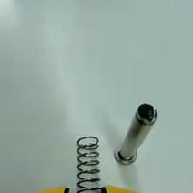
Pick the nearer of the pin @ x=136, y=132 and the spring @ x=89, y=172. the pin
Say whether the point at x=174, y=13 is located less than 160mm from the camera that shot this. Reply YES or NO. NO
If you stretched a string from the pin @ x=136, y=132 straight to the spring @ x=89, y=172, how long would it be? about 52mm
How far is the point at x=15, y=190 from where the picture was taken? about 115mm
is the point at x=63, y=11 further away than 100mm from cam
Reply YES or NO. YES
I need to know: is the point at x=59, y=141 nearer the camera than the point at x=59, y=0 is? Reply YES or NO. YES
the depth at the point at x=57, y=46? about 218mm
